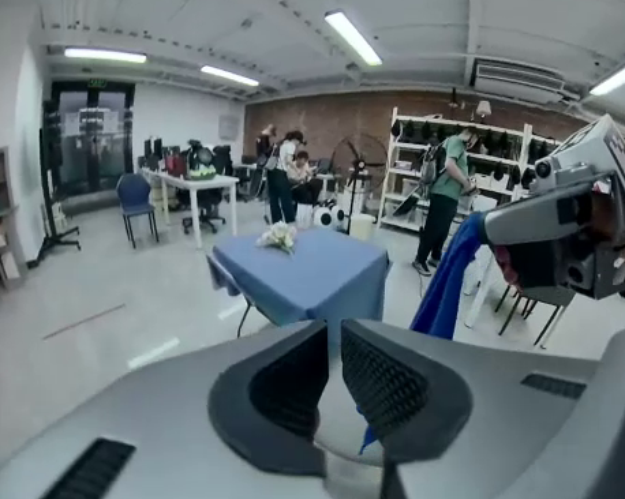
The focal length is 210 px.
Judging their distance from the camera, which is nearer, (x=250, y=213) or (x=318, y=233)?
(x=318, y=233)

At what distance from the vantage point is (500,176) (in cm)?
201.3

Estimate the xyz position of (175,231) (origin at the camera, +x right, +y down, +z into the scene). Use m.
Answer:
(-1.962, -0.217, 2.699)

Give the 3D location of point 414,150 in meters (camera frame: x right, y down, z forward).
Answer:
(1.793, -1.736, 3.105)

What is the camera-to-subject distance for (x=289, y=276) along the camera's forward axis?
74.8 centimetres

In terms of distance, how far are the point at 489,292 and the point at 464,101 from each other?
10.433 feet

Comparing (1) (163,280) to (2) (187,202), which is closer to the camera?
(1) (163,280)

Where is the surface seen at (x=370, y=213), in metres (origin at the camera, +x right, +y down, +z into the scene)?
(1.094, -0.676, 3.742)

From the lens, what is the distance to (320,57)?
8.956ft

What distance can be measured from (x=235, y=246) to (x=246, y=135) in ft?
18.944

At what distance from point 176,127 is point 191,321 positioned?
15.890 ft

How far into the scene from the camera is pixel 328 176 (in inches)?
152.28

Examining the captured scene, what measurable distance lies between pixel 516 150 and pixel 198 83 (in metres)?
6.481

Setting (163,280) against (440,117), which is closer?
(163,280)

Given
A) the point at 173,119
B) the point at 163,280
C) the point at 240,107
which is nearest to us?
the point at 163,280

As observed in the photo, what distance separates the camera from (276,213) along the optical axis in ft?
10.253

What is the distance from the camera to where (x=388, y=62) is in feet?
8.047

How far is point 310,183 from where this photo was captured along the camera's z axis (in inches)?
137.15

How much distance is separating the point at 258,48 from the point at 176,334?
4137 millimetres

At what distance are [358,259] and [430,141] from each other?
2.754m

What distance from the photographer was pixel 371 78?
305.8 centimetres

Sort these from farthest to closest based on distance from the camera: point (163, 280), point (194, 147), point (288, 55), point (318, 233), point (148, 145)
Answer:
1. point (148, 145)
2. point (288, 55)
3. point (194, 147)
4. point (163, 280)
5. point (318, 233)

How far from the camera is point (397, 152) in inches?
123.66
